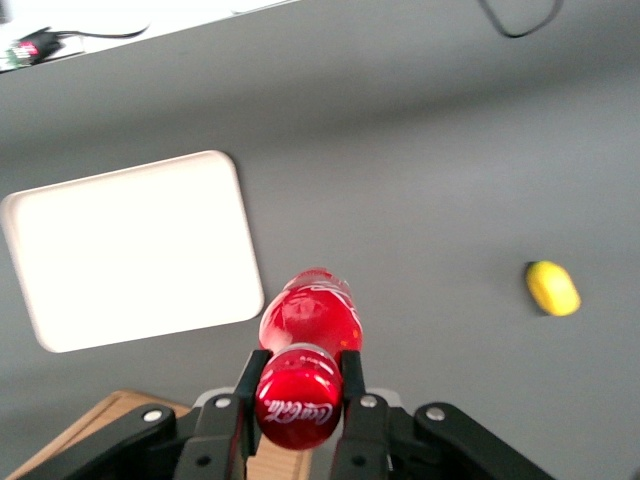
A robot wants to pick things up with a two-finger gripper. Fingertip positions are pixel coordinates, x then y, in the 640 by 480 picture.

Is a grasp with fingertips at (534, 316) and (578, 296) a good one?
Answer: Yes

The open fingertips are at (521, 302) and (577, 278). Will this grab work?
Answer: Yes

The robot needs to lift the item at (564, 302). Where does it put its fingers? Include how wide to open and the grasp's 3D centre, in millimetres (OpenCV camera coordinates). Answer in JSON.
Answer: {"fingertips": [[521, 299], [572, 272]], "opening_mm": 82, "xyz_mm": [327, 67, 562]}

